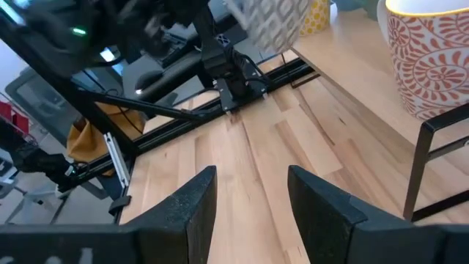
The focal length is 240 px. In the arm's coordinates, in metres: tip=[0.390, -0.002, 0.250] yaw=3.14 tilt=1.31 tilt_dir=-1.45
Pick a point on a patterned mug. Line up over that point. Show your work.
Patterned mug: pixel (423, 25)
Going straight down, the gripper lands: below the image
Gap right in the image ~ 0.124 m
Gap up in the image ~ 0.092 m
Image right, in the arm's axes = (cos(yaw), sin(yaw)) = (cos(3.14), sin(3.14)) = (-1.000, 0.002)
Image up, in the arm's axes = (-sin(yaw), cos(yaw)) = (-0.002, -1.000)
Move = gap right * image right + gap up * image up = 0.124 * (-1.000, 0.002) + 0.092 * (-0.002, -1.000) = (-0.124, -0.092) m
Goal = tip + move = (0.390, -0.002) + (-0.124, -0.092) = (0.266, -0.094) m
Distance to move = sqrt((-0.124)**2 + (-0.092)**2) = 0.154 m
Lined up already (within 0.02 m)? 0.154 >= 0.02, so no
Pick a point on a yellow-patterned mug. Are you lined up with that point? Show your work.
Yellow-patterned mug: pixel (318, 17)
Going straight down, the gripper lands: below the image
Gap right in the image ~ 0.126 m
Gap up in the image ~ 0.382 m
Image right, in the arm's axes = (cos(yaw), sin(yaw)) = (cos(3.14), sin(3.14)) = (-1.000, 0.002)
Image up, in the arm's axes = (-sin(yaw), cos(yaw)) = (-0.002, -1.000)
Move = gap right * image right + gap up * image up = 0.126 * (-1.000, 0.002) + 0.382 * (-0.002, -1.000) = (-0.127, -0.382) m
Goal = tip + move = (0.390, -0.002) + (-0.127, -0.382) = (0.263, -0.384) m
Distance to move = sqrt((-0.127)**2 + (-0.382)**2) = 0.403 m
Lined up (within 0.02 m)? 0.403 >= 0.02, so no
